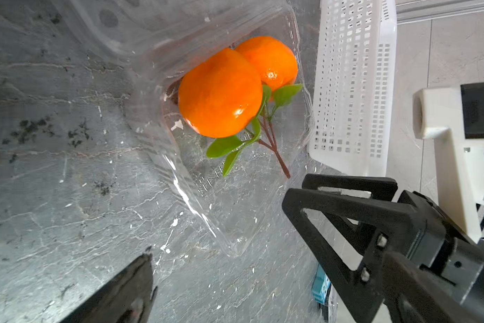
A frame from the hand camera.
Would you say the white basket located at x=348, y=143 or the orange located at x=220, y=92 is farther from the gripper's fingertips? The white basket
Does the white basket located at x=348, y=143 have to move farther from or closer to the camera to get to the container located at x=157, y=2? Closer
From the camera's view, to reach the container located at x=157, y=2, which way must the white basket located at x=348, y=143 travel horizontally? Left
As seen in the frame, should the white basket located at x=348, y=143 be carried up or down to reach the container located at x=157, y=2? Up
